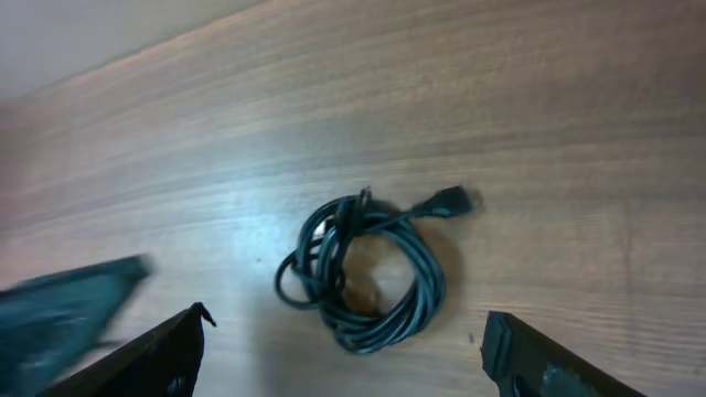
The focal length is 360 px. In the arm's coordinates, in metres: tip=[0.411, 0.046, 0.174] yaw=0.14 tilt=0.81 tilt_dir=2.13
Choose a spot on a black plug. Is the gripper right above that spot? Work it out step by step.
Black plug: at (449, 204)
Where the gripper would land: (451, 314)
Gap right in the picture ≈ 0.005 m
Gap up in the picture ≈ 0.080 m
Picture right, in the arm's axes = (cos(yaw), sin(yaw)) = (cos(0.14), sin(0.14)) = (0.990, 0.140)
Picture up, in the arm's axes = (-sin(yaw), cos(yaw)) = (-0.140, 0.990)
Move = gap right · picture right + gap up · picture up = 0.005 · (0.990, 0.140) + 0.080 · (-0.140, 0.990) = (-0.006, 0.080) m
Goal = tip + move = (0.411, 0.046) + (-0.006, 0.080) = (0.405, 0.126) m
Length of the move = √((-0.006)² + 0.080²) = 0.080 m
Lined up (within 0.02 m)? 0.080 ≥ 0.02, so no
